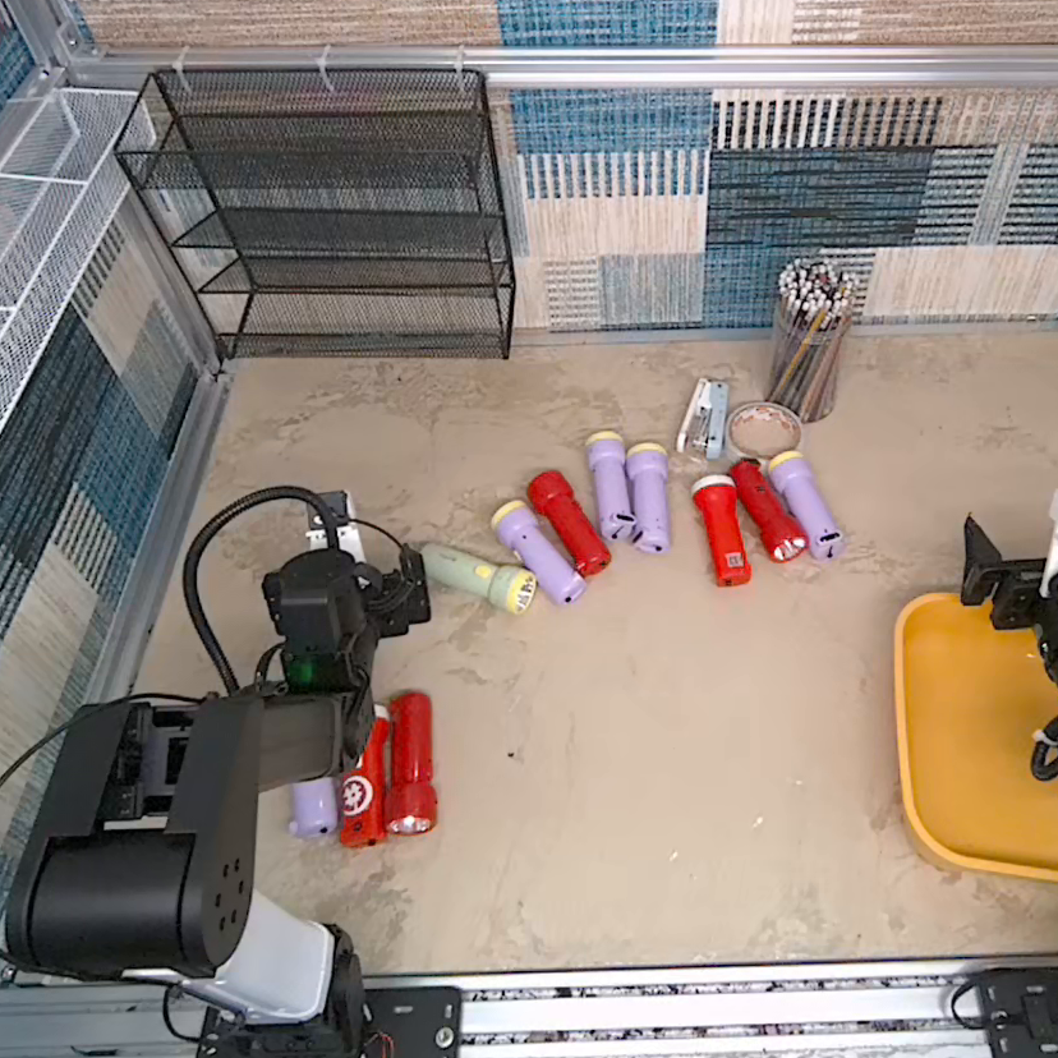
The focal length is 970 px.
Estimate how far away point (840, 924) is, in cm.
80.2
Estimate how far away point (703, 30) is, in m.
0.956
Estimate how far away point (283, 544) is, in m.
1.042
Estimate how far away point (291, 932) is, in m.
0.620
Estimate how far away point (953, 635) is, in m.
0.940
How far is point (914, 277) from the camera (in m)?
1.208
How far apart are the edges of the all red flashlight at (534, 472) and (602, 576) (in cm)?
14.0
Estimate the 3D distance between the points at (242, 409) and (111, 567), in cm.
23.7
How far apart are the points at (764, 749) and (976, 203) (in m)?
0.668
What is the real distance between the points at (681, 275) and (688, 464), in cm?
25.5
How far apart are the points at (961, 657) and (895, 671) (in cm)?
12.7
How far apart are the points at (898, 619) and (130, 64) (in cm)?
90.2
